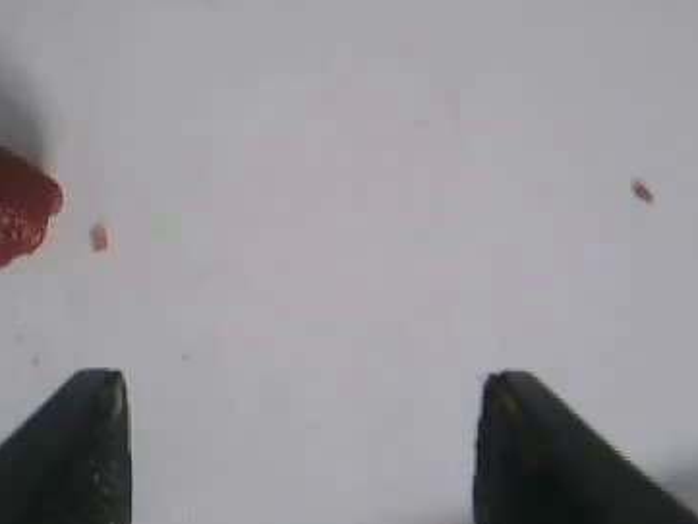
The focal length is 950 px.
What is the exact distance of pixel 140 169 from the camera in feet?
0.66

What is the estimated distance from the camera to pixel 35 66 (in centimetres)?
19.8

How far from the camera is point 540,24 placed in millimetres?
216

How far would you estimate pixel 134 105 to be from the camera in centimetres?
20.2

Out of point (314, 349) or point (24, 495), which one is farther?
point (314, 349)

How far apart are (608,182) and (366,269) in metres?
0.06

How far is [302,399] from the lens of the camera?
0.688ft

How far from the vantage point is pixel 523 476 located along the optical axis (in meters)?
0.10

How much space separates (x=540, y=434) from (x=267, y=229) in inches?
4.53

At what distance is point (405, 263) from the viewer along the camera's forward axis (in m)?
0.21

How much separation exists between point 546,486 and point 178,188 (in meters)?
0.13

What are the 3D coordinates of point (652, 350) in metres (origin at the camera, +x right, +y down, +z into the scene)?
(0.068, 0.020, 0.222)

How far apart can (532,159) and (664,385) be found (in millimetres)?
59

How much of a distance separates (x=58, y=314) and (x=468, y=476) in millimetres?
95

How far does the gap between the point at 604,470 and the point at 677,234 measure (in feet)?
0.46

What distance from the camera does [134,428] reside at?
205 mm

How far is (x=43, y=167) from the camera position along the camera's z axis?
199 mm

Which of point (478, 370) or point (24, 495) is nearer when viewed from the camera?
point (24, 495)

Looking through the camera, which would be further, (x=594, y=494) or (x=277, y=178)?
(x=277, y=178)

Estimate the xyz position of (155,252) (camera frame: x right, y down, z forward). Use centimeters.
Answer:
(-4.2, -0.2, 20.4)

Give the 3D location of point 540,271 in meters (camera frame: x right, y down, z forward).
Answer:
(0.043, 0.002, 0.217)
